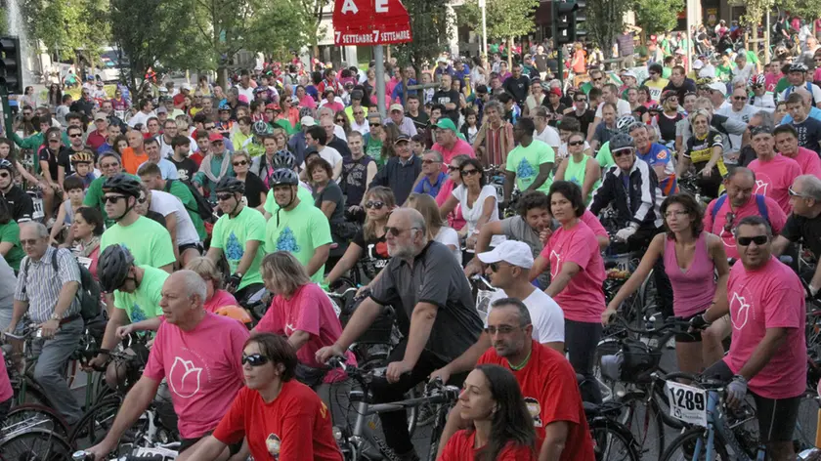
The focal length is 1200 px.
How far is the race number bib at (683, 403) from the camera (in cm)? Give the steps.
Opposite edges: (666, 381), (705, 426)
Actual size ≈ 31.4 cm
Size in pixels = √((705 - 666)² + (426 - 381)²) = 60 px
Depth = focal length × actual size / size in pixels = 1200 × 31.4 / 60 = 628.0 cm
